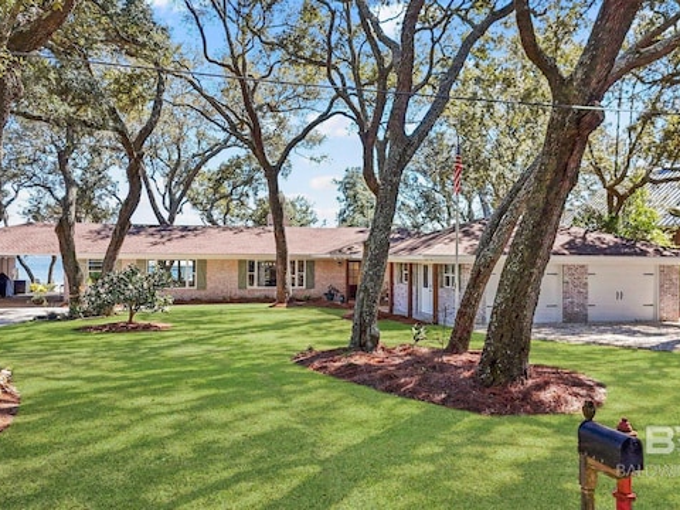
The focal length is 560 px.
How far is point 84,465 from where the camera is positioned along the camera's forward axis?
4880mm

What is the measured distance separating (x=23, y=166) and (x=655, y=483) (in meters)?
27.9

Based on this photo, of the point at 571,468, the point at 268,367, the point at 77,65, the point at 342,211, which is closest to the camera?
the point at 571,468

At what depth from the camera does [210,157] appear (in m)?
28.1

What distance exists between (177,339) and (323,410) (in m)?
7.24

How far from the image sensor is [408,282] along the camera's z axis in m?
19.5

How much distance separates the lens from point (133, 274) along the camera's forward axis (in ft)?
49.8

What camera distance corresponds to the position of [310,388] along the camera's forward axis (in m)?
7.88

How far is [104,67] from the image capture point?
14793mm

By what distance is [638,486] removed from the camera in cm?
452

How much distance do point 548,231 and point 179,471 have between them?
5291 millimetres

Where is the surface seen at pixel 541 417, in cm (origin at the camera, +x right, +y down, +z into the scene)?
(233, 188, 660)

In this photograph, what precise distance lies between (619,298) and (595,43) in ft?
40.4

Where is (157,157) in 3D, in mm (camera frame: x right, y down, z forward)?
(-9915, -5278, 30291)

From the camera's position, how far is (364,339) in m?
10.2

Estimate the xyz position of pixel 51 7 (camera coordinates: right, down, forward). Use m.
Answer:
(-4.02, -3.45, 7.71)

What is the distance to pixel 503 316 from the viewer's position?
7.64 metres

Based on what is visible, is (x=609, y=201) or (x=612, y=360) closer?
(x=612, y=360)

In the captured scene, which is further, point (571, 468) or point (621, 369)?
point (621, 369)

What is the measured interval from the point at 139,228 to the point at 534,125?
60.6 ft

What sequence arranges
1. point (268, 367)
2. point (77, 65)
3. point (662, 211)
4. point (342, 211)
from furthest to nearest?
point (342, 211) > point (662, 211) > point (77, 65) > point (268, 367)

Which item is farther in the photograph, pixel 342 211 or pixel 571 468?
pixel 342 211

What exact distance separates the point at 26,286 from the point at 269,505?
30.4 meters
